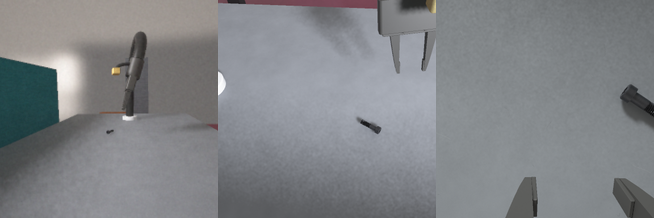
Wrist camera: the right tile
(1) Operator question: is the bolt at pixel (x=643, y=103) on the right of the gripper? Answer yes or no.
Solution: Yes.
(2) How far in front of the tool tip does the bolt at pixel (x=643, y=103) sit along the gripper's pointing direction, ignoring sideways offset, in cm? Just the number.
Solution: 10
